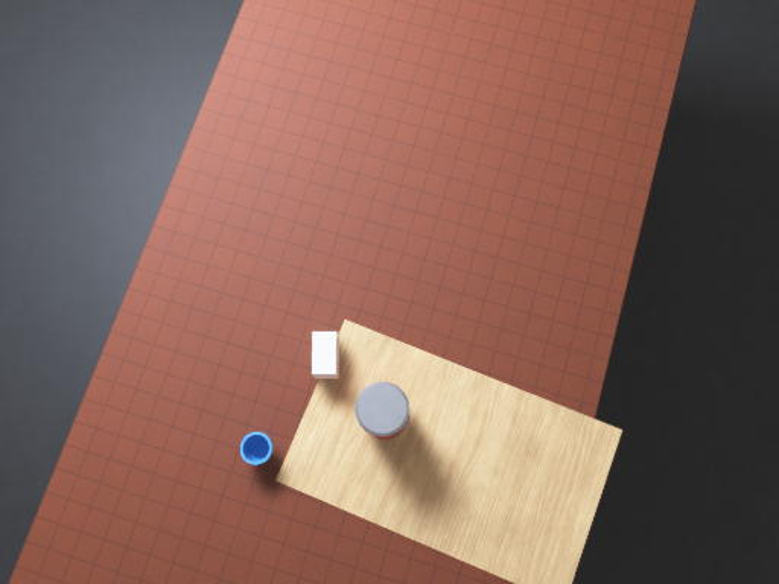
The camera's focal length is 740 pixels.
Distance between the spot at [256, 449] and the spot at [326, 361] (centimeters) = 17
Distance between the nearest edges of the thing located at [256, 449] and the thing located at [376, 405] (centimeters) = 13
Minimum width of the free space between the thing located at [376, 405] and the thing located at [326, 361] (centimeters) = 5
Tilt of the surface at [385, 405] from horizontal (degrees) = 0
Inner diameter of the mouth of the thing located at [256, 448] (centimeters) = 4
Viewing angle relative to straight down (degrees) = 14
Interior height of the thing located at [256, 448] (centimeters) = 3
